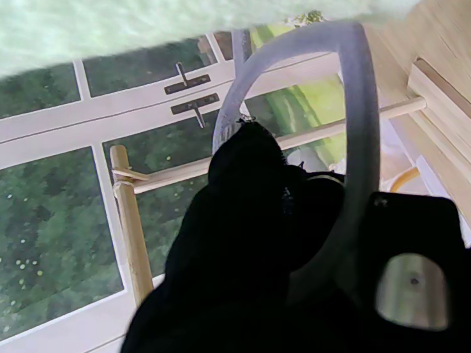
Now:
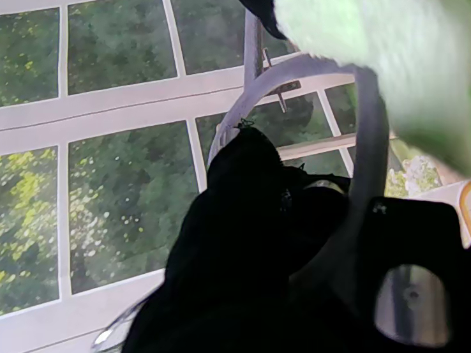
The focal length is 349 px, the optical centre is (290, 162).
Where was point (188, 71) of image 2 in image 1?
[93, 93]
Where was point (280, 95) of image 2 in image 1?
[197, 110]
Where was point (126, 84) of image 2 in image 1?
[20, 113]
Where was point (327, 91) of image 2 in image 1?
[245, 101]
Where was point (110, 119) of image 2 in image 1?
[2, 152]
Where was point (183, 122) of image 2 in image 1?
[88, 148]
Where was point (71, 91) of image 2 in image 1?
out of view
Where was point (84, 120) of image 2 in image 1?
out of view
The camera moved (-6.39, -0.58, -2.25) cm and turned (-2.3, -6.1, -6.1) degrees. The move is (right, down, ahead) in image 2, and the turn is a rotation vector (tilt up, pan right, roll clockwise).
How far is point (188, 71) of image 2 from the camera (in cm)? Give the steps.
Same point in image 1: (93, 93)
Lens distortion: small
With the camera's turn undone = (93, 93) rotated by (2.3, 6.1, 6.1) degrees = (146, 64)
Parallax in x = 146 − 188 = -42 px
Pixels from centre = 146 − 290 = -144 px
Depth = (focal length × move right − pixels from centre × move ahead) / parallax = (349 × (-6.39) − (-144) × (-2.25)) / (-42) = (-2230.11 − 324) / (-42) = -2554.11 / (-42) = 60.8 cm
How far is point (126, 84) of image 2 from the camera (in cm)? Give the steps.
Same point in image 1: (20, 113)
Lens distortion: small
With the camera's turn undone = (20, 113) rotated by (2.3, 6.1, 6.1) degrees = (80, 78)
Parallax in x = 80 − 126 = -46 px
Pixels from centre = 80 − 290 = -210 px
Depth = (focal length × move right − pixels from centre × move ahead) / parallax = (349 × (-6.39) − (-210) × (-2.25)) / (-46) = (-2230.11 − 472.5) / (-46) = -2702.61 / (-46) = 58.8 cm
